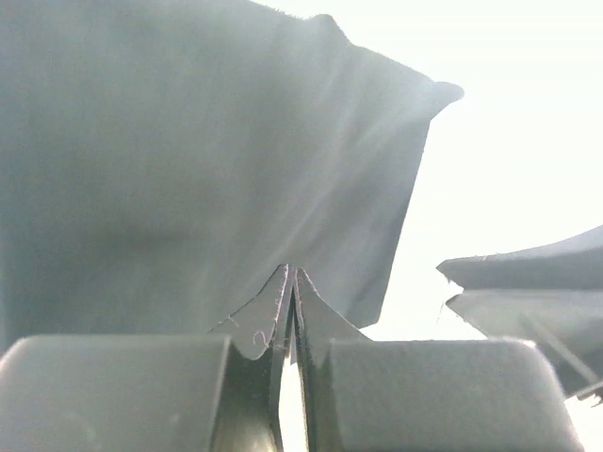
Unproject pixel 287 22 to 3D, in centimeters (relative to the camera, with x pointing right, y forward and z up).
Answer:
(-0.3, 19.0, 10.7)

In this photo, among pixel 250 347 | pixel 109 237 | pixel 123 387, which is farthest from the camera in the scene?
pixel 109 237

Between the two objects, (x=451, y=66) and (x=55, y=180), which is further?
(x=451, y=66)

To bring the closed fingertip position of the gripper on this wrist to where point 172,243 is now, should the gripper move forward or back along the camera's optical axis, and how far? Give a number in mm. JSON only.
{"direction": "forward", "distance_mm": 45}

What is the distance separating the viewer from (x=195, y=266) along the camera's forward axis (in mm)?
211

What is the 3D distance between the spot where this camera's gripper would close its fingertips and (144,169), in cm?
8.1

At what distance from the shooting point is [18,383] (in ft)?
0.102

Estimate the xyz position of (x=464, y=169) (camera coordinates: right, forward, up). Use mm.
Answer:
(193, 417, 69)

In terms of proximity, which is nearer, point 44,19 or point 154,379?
point 154,379

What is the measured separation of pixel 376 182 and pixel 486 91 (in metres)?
0.206

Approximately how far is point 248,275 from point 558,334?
174 mm

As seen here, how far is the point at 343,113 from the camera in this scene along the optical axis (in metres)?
0.241

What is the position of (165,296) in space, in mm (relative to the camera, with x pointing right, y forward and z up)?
(-71, 204, -37)

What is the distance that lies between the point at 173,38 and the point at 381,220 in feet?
0.711

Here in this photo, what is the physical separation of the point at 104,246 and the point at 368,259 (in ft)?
0.708

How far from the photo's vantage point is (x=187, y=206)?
18.5cm

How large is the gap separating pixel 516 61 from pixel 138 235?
455mm

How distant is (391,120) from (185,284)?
0.627 feet

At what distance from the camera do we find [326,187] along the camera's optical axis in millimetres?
250

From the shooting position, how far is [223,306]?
238 millimetres

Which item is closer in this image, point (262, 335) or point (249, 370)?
point (249, 370)

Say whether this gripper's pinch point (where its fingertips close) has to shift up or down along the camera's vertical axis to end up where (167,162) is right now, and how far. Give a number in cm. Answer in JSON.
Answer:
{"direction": "up", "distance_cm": 4.9}

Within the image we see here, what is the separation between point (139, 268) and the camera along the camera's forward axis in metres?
0.188

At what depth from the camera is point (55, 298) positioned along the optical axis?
163mm

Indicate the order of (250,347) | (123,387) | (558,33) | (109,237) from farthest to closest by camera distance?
(558,33), (109,237), (250,347), (123,387)

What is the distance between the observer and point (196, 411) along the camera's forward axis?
1.17 inches

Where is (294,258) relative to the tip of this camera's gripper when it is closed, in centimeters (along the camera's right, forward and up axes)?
(0.2, 10.2, -0.2)
